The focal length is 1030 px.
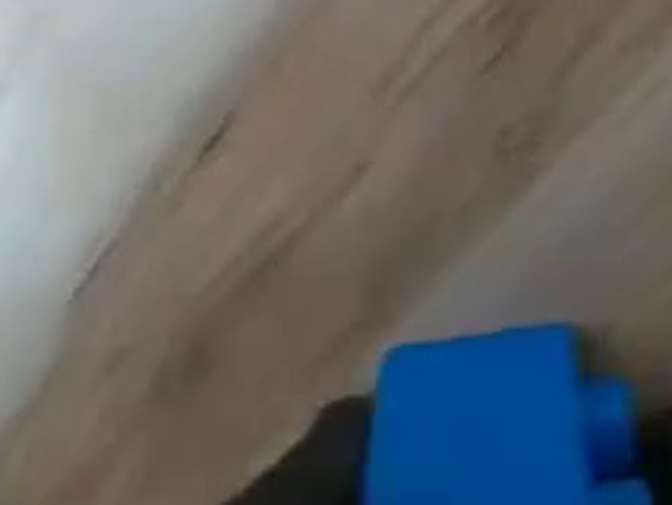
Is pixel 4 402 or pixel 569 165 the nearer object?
pixel 569 165

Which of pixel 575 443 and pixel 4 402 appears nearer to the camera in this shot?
pixel 575 443

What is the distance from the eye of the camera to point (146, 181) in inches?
3.82

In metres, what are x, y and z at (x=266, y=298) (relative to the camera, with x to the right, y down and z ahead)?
(-0.007, 0.005, 0.101)

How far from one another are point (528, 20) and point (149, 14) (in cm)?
3.2

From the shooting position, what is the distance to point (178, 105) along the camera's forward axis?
0.306ft

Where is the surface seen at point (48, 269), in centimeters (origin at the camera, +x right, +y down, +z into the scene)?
(-2.8, 0.2, 10.3)

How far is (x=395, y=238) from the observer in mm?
97

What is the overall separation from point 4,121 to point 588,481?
2.41 inches

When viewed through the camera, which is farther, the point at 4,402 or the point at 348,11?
the point at 4,402

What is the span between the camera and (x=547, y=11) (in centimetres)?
8.5

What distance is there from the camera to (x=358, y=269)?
98 mm

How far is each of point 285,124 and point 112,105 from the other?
0.052 feet

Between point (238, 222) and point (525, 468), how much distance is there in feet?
0.116

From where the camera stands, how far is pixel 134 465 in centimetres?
11.3

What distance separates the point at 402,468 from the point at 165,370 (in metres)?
0.031

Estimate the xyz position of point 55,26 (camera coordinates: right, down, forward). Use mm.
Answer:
(-24, -20, 92)

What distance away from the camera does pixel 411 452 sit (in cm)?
8.8

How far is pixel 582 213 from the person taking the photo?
9.3cm

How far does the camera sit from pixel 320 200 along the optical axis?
0.314ft
